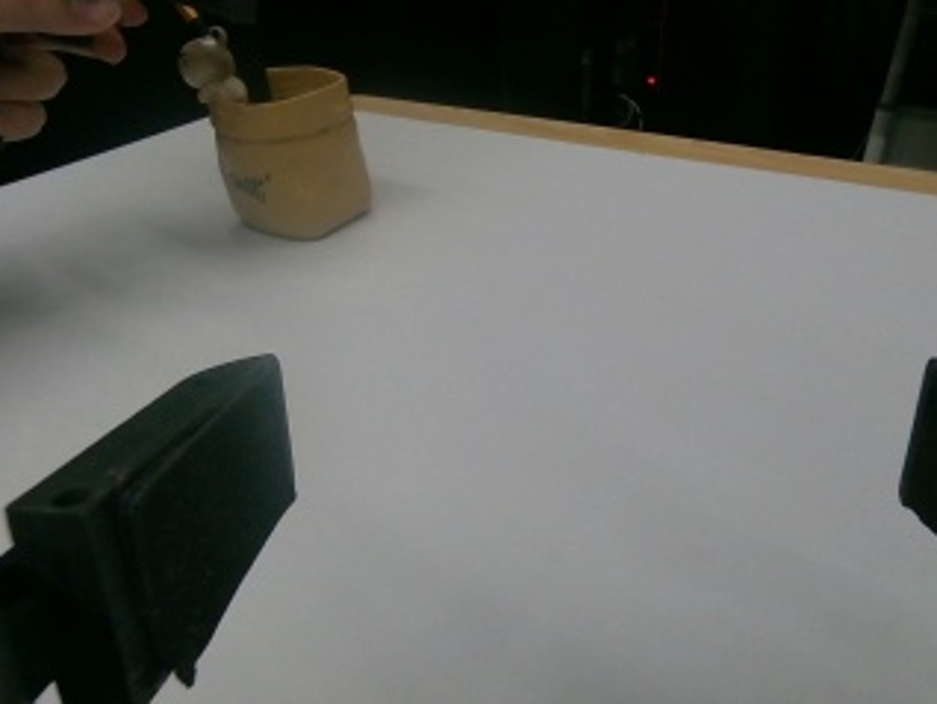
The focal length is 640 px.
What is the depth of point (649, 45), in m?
1.863
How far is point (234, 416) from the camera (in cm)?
7.6
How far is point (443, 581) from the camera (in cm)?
18.0
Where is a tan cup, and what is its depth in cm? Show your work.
Location: (290, 142)
Edges: (223, 169), (358, 138)
Size in the image = √((358 − 223)² + (169 − 138)²) = 139 px
Physical size ≈ 7.5 cm
Depth = focal length × physical size / size in the image = 640 × 7.5 / 139 = 34.5 cm
